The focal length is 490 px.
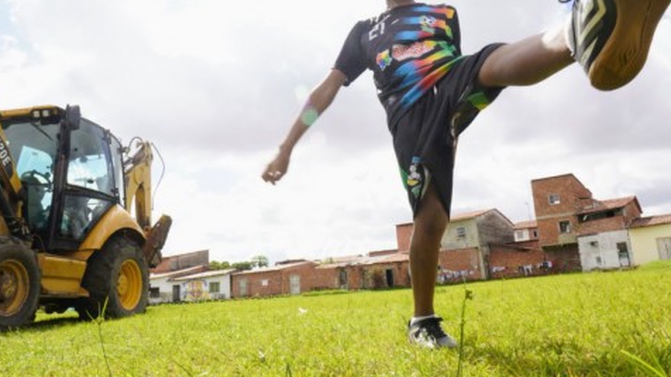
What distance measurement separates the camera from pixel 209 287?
5491cm

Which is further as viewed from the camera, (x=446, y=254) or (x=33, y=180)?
(x=446, y=254)

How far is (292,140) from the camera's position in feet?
11.2

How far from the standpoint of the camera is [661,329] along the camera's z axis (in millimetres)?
2427

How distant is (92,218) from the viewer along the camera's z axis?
314 inches

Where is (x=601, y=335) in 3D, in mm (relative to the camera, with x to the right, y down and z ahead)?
(1295, 715, 2422)

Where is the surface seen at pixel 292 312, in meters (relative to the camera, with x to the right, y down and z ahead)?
(-0.58, 1.66, 6.64)

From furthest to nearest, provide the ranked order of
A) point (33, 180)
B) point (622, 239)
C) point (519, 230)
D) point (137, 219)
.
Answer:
point (519, 230)
point (622, 239)
point (137, 219)
point (33, 180)

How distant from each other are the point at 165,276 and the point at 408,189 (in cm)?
6024

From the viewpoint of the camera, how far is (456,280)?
1743 inches

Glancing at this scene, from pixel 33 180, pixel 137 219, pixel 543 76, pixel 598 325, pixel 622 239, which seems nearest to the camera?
pixel 543 76

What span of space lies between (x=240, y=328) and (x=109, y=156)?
217 inches

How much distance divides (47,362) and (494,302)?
4253mm

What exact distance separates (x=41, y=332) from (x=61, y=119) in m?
3.52

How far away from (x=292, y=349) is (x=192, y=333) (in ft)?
5.85

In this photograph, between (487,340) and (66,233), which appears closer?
(487,340)

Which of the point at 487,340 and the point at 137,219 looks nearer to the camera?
the point at 487,340

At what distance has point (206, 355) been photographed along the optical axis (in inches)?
110

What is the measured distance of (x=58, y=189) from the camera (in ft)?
24.0

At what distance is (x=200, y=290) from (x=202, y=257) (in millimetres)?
16598

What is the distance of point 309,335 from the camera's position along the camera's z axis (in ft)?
11.1

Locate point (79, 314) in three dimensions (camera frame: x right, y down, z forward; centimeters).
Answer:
(-443, 217, 858)

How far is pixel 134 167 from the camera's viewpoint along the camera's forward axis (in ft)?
34.3
